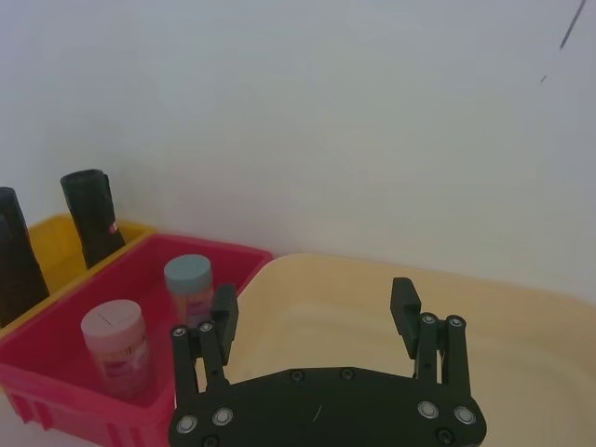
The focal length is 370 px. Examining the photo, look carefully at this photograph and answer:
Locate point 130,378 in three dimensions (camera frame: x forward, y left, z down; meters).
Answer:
(0.329, 0.153, 0.141)

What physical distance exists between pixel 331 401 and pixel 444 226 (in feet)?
1.030

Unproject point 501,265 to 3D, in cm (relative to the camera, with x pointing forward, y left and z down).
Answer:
(37.7, -20.9, 4.4)

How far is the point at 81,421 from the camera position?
11.25 inches

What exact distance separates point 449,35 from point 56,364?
0.478 meters

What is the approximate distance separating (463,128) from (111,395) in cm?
40.9

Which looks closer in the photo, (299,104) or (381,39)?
(381,39)

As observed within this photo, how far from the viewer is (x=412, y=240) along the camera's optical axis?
0.400 m

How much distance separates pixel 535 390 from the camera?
0.347m

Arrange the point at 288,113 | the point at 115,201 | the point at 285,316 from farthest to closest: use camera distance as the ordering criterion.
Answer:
the point at 115,201, the point at 285,316, the point at 288,113

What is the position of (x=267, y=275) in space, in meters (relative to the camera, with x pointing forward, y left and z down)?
(0.408, 0.036, 0.058)

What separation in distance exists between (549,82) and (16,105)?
643 mm

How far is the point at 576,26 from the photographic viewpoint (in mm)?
274

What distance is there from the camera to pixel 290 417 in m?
0.102

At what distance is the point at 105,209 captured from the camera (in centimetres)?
43.7

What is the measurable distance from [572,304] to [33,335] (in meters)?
0.516

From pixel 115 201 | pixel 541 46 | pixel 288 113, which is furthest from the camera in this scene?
pixel 115 201

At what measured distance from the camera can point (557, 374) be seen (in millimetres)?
359

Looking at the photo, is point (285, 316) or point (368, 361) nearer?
point (368, 361)

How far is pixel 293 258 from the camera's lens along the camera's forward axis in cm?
42.7

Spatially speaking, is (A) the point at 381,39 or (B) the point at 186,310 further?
(B) the point at 186,310

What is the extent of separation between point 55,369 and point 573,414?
19.23 inches

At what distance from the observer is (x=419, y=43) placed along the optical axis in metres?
0.319
